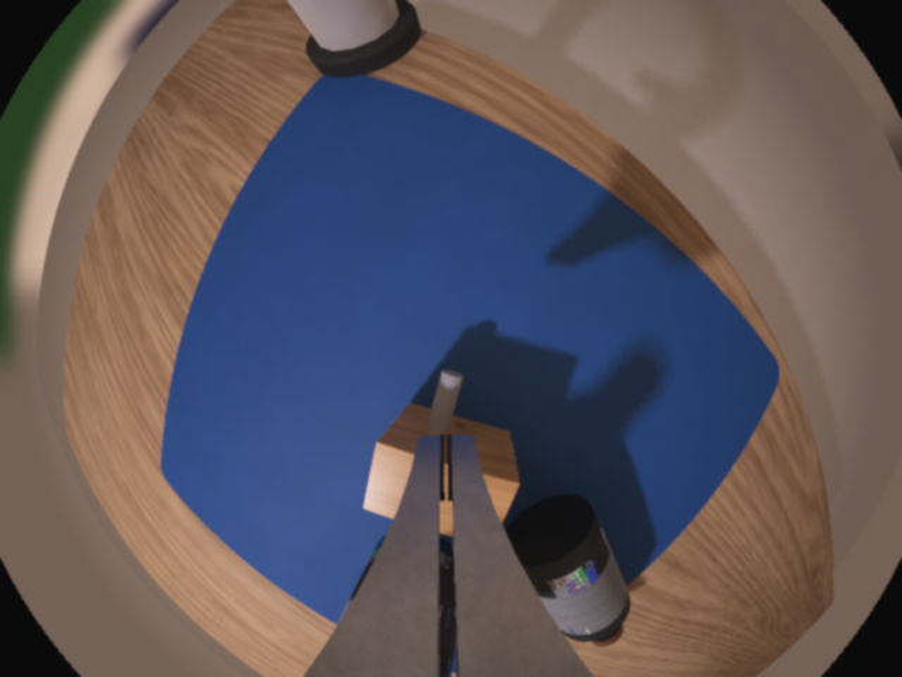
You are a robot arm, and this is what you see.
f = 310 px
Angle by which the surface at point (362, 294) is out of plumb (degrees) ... 90 degrees
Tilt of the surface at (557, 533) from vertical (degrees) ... 0 degrees
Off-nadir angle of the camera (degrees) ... 8 degrees
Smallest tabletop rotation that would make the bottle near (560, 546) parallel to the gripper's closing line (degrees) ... 61 degrees
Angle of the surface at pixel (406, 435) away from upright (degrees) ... 0 degrees
